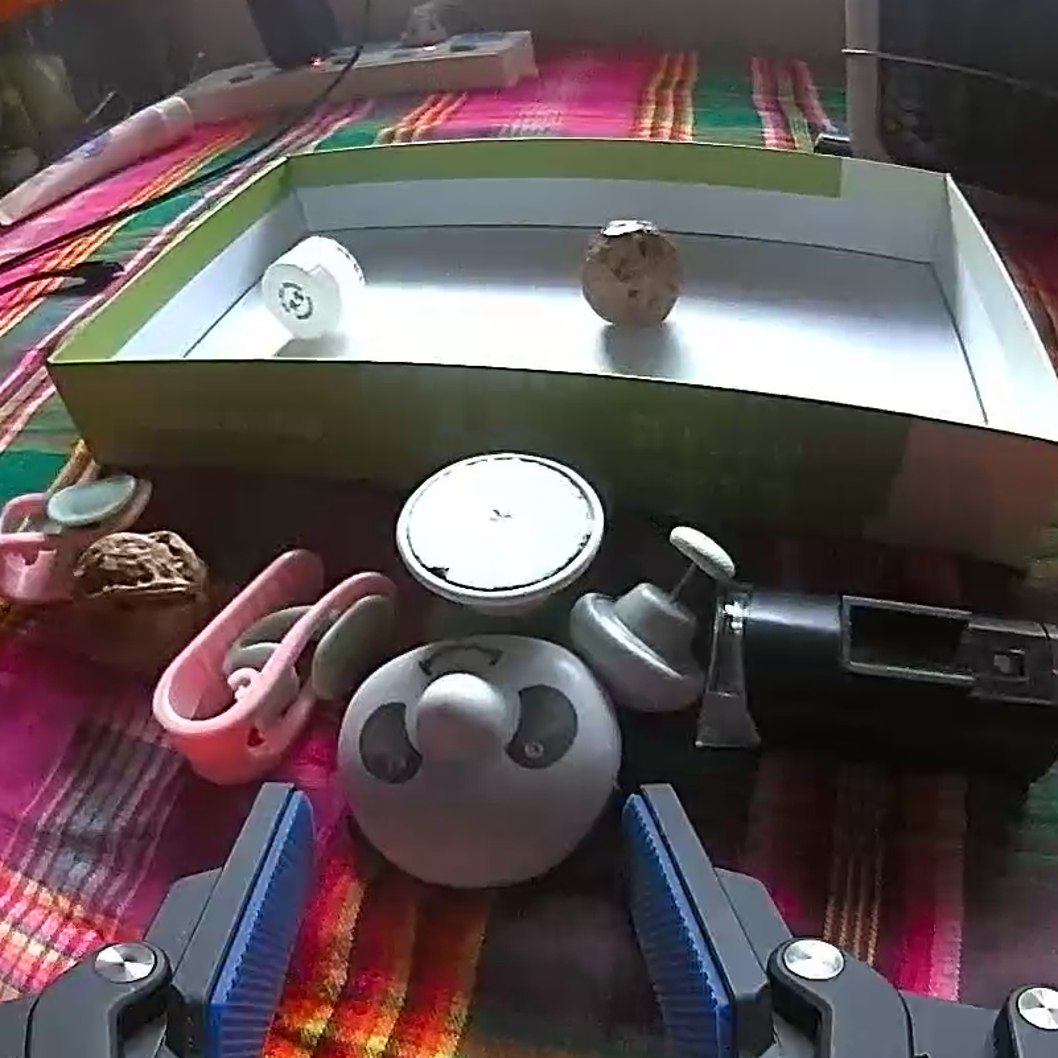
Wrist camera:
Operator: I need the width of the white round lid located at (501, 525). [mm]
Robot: I'd say 34 mm.
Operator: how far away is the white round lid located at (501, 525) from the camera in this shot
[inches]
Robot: About 5.2 in from the camera.
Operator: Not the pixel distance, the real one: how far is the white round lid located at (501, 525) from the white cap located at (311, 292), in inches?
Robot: Straight line: 5.0 in.
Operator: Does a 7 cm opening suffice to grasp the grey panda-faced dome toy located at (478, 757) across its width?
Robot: yes
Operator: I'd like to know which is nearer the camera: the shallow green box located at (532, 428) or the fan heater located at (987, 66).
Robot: The nearer one is the shallow green box.
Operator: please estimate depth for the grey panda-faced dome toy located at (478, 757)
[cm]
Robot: Approximately 11.8 cm.
